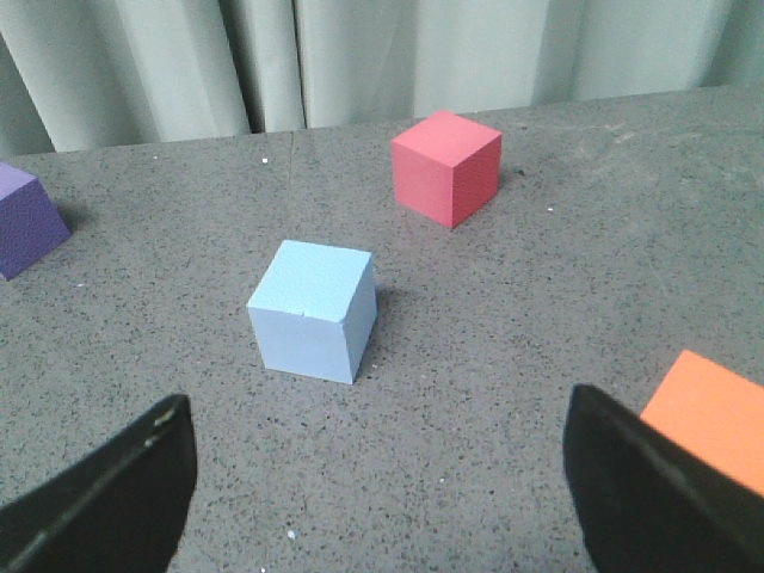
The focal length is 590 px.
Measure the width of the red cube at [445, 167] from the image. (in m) ~0.094 metres
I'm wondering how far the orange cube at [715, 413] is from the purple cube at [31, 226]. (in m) ~0.474 metres
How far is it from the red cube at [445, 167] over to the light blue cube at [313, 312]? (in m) ~0.164 metres
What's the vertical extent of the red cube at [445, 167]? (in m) ~0.060 metres
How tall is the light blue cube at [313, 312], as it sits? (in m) ~0.061 metres
